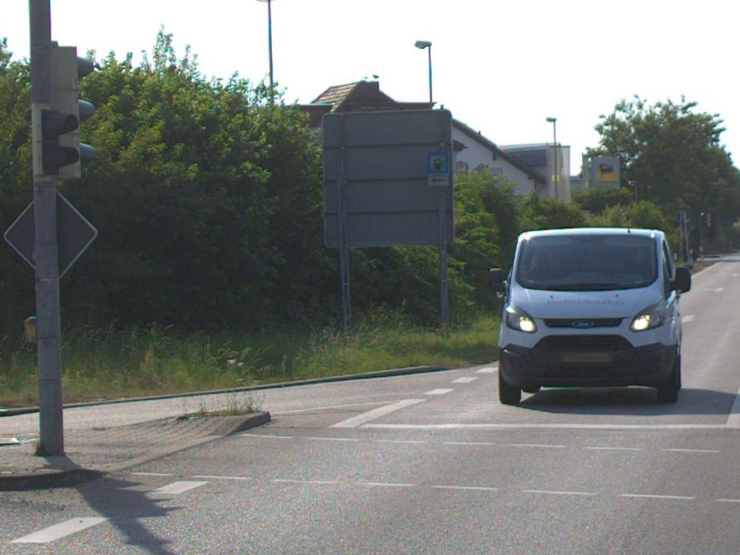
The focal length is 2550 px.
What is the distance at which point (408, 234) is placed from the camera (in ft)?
158

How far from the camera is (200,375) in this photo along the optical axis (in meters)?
35.6

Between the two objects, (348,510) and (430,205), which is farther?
(430,205)

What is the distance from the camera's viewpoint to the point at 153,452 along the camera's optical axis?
69.7 ft

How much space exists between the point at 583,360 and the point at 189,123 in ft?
61.6

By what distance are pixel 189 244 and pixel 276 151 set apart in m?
2.42

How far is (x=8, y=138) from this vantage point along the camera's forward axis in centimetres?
3971

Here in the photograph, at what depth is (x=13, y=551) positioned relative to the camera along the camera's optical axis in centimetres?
1397

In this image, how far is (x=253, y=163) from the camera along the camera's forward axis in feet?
149

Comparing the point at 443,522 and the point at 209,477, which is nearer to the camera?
the point at 443,522

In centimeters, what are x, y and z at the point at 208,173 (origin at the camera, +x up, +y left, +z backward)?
(172, 270, -4276)

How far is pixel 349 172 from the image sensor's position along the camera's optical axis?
48.6 meters

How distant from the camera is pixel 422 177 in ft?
158

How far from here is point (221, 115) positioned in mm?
45370

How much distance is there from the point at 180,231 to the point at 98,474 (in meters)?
26.9

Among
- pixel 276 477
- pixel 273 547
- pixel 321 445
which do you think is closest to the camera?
pixel 273 547

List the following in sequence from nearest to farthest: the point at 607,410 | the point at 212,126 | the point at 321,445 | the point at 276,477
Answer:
the point at 276,477
the point at 321,445
the point at 607,410
the point at 212,126

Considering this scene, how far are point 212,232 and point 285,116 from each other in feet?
23.8

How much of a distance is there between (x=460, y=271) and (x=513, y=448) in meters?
36.1

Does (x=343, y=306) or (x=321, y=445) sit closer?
(x=321, y=445)

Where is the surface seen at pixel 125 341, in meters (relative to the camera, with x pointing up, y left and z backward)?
(-0.97, 3.71, -38.84)

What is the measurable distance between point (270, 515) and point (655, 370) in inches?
473

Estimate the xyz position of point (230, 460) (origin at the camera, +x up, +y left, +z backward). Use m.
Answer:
(-1.45, 1.11, -20.40)
